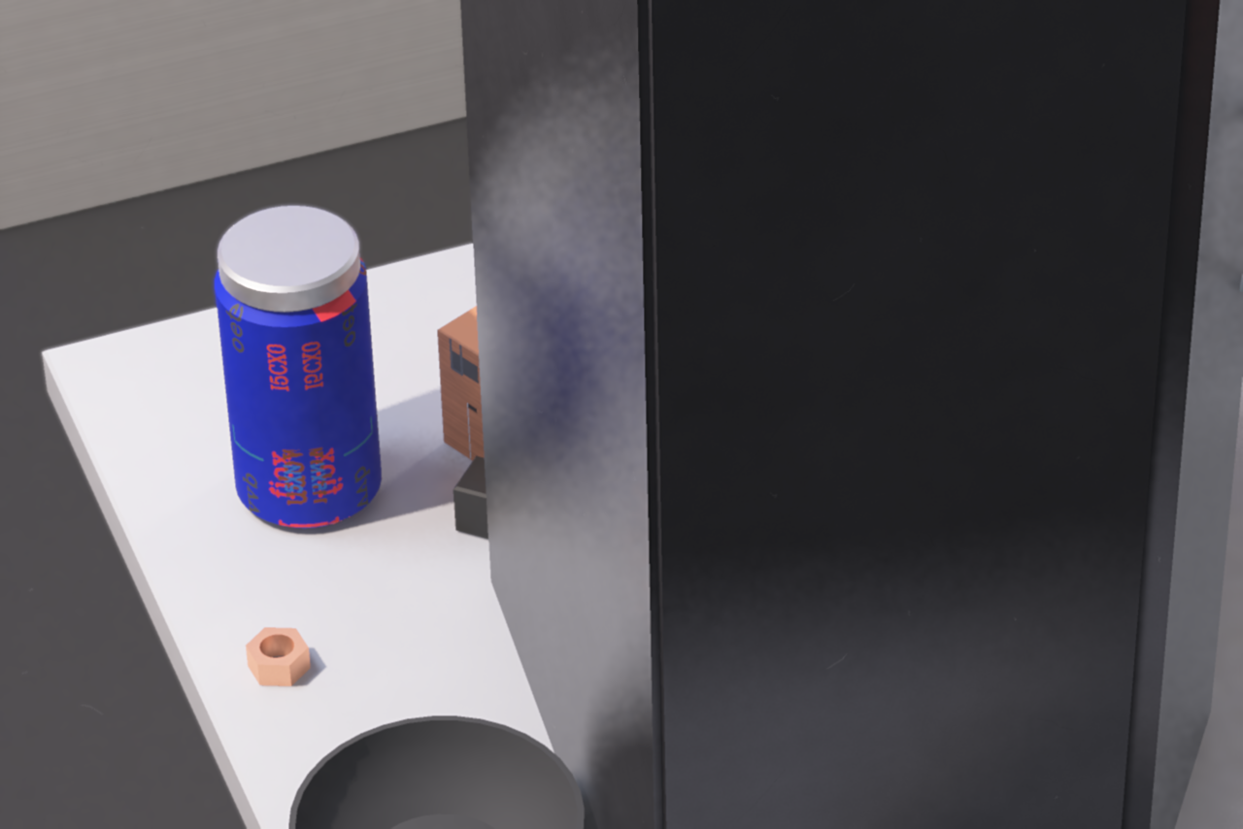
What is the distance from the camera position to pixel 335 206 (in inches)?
141.28

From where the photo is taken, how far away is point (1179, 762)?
6.073ft

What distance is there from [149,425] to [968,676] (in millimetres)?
567

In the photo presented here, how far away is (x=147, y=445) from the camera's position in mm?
2105

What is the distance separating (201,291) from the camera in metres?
3.502

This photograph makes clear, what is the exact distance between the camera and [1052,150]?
1.544 meters

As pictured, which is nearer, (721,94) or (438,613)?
(721,94)

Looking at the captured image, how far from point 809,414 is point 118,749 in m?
1.574

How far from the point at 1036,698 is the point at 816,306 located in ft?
0.800

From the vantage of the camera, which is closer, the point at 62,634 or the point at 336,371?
the point at 336,371

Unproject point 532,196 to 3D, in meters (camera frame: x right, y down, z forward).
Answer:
(-0.036, -0.089, 1.726)

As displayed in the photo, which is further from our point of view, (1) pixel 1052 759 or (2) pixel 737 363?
(1) pixel 1052 759

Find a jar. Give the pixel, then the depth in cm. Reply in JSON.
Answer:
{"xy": [298, 366], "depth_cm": 198.2}

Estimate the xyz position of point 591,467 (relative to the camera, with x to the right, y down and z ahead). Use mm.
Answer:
(-12, 21, 1707)

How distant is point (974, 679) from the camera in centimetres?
170.6

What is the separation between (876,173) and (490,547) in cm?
52.0

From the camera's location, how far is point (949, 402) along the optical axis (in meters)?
1.608

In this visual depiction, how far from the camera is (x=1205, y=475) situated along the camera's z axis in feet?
5.732
